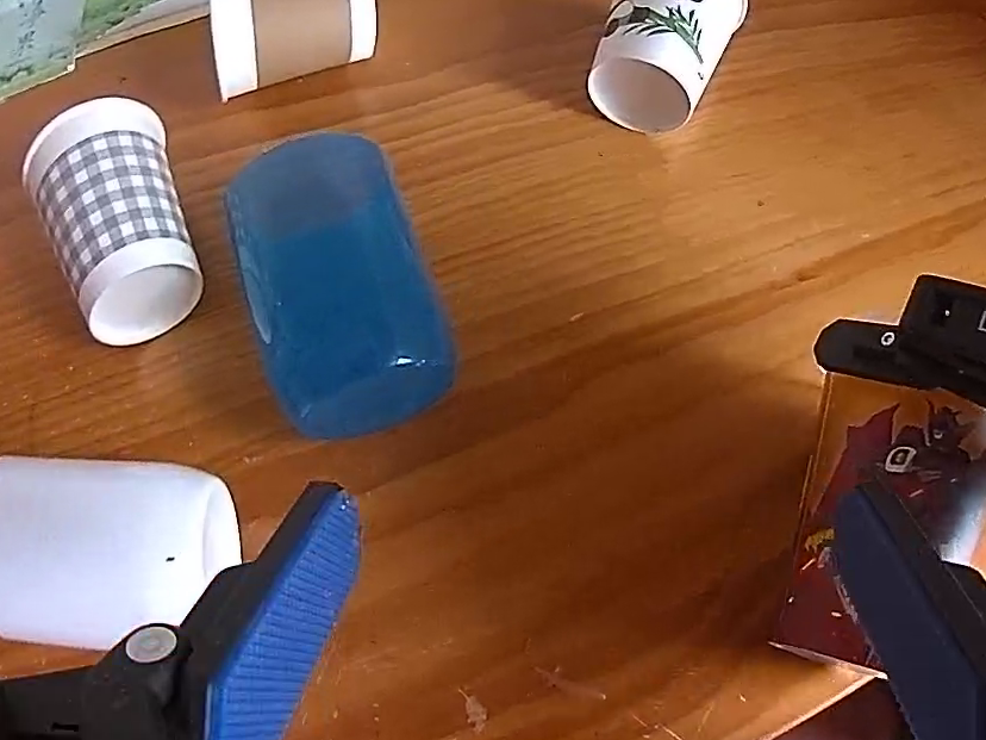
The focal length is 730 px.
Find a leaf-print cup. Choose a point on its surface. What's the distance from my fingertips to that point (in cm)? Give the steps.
Where the fingertips would meet: pixel (588, 489), depth ≈ 13.1 cm
Leaf-print cup: pixel (667, 33), depth ≈ 32.5 cm
Ahead = object depth - fingertip depth = 32.5 - 13.1 = 19.4 cm
Right of the fingertips ≈ 3.6 cm
Down from the fingertips ≈ -15.8 cm
Straight-line distance = sqrt(ahead^2 + right^2 + down^2) = sqrt(19.4^2 + 3.6^2 + (-15.8)^2) = 25.3 cm
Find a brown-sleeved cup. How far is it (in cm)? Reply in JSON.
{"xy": [292, 28], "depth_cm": 31.4}
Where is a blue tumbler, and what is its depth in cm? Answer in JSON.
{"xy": [339, 284], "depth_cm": 23.7}
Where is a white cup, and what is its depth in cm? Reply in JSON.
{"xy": [95, 552], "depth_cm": 17.5}
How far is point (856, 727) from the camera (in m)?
0.86
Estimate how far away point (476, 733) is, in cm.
21.3
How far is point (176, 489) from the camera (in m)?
0.20
